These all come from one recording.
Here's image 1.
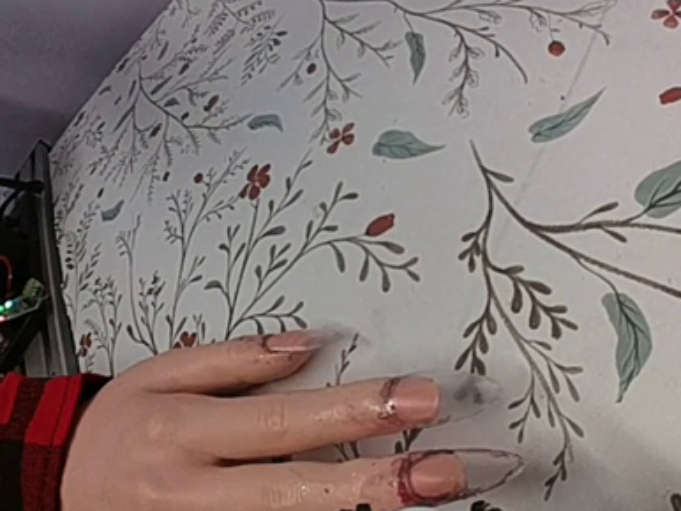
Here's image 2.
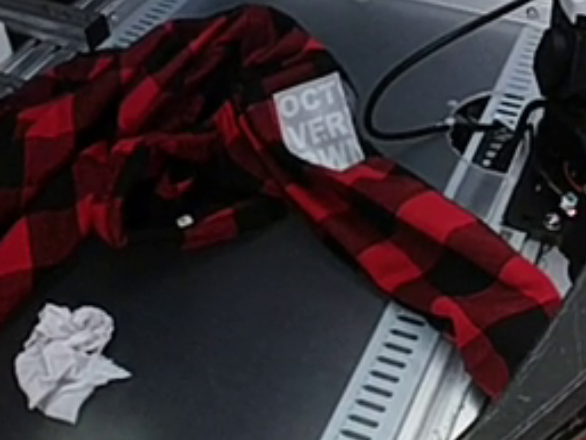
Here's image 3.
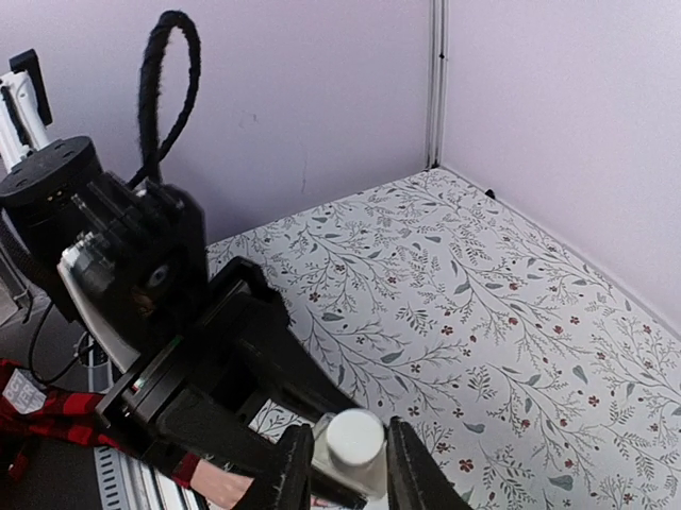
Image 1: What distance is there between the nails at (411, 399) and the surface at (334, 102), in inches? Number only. 6.1
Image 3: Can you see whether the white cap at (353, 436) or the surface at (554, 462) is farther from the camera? surface at (554, 462)
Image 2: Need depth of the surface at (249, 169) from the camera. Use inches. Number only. 21.7
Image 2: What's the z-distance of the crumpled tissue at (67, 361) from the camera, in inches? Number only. 18.5
